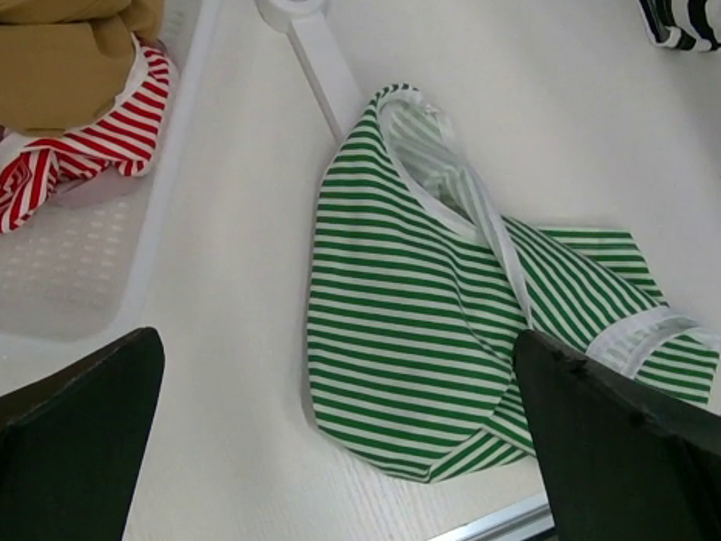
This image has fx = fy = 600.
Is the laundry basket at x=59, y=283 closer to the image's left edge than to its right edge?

yes

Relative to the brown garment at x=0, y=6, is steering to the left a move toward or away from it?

toward

